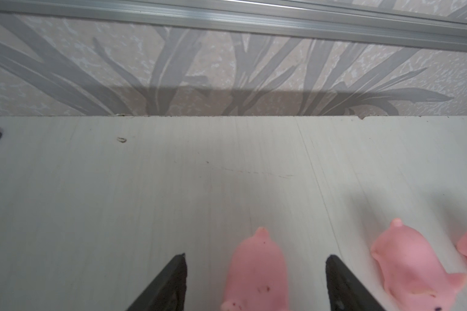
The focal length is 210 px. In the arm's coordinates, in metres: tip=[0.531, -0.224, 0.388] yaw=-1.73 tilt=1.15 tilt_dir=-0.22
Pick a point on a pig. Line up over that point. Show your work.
Pig: pixel (257, 281)
Going straight down, the gripper lands at: (257, 269)
Error right in the picture ≈ 0.000 m
Error up in the picture ≈ -0.006 m
Picture right, in the arm's axes = (cos(yaw), sin(yaw)) = (cos(-1.73), sin(-1.73)) = (-0.159, -0.987)
Picture up, in the arm's axes = (-sin(yaw), cos(yaw)) = (0.987, -0.159)
Move = error right * picture right + error up * picture up = 0.000 * (-0.159, -0.987) + (-0.006) * (0.987, -0.159) = (-0.006, 0.001) m
Target = tip + move = (0.531, -0.224) + (-0.006, 0.001) = (0.525, -0.223) m
Distance to move = sqrt((-0.006)^2 + 0.001^2) = 0.006 m
Lined up before moving (within 0.02 m)? 0.006 < 0.02, so yes
